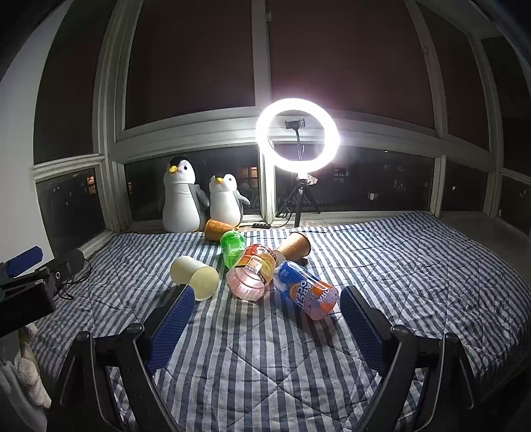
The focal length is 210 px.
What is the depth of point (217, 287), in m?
0.426
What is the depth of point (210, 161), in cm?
79.6
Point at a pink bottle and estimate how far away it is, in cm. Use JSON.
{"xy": [252, 277], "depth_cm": 37.3}
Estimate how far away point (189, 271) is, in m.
0.381
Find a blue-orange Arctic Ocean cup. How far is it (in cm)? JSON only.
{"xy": [307, 289], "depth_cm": 33.5}
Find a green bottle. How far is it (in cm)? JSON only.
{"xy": [232, 248], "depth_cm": 49.4}
